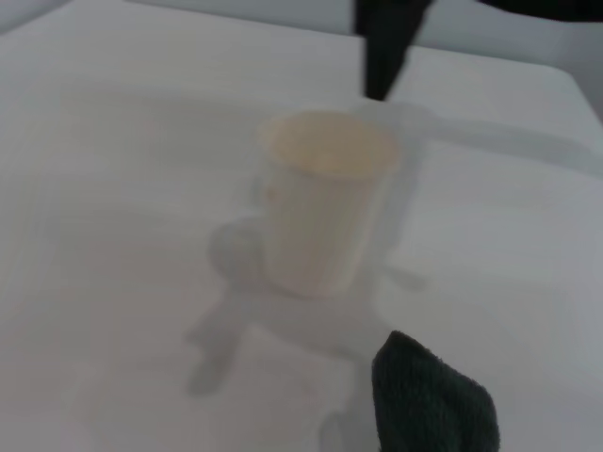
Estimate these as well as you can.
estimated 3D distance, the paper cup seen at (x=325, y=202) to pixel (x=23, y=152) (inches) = 9.4
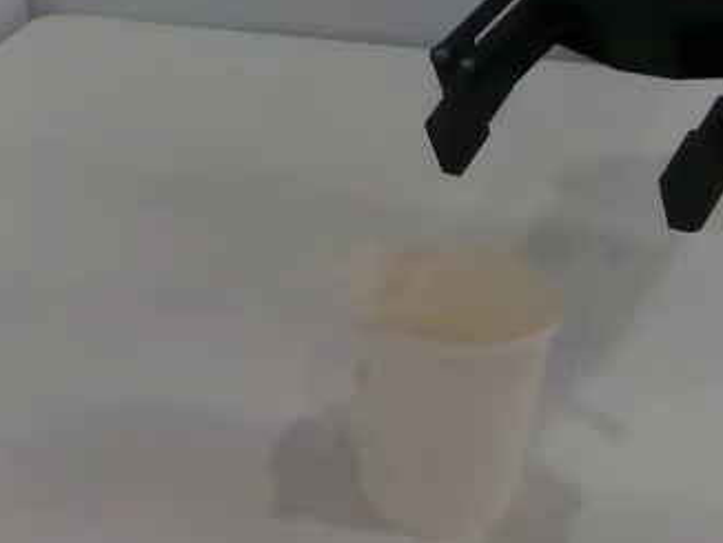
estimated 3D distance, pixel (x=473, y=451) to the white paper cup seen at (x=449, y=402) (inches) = 0.9
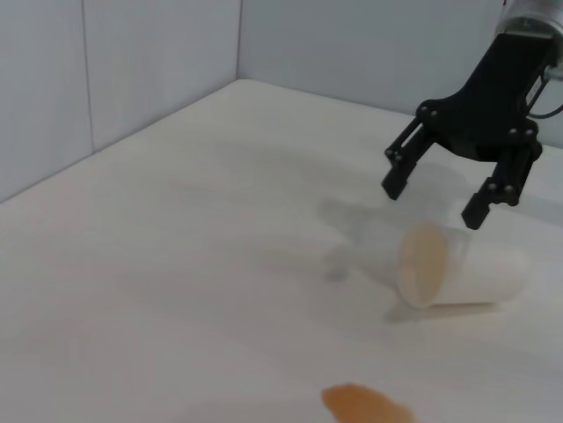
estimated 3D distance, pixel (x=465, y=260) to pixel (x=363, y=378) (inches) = 4.9
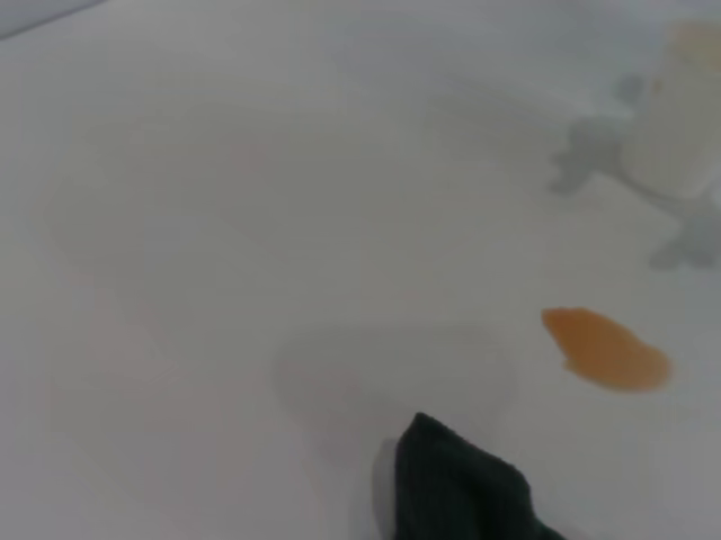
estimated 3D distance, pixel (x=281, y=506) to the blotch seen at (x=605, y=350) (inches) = 6.5
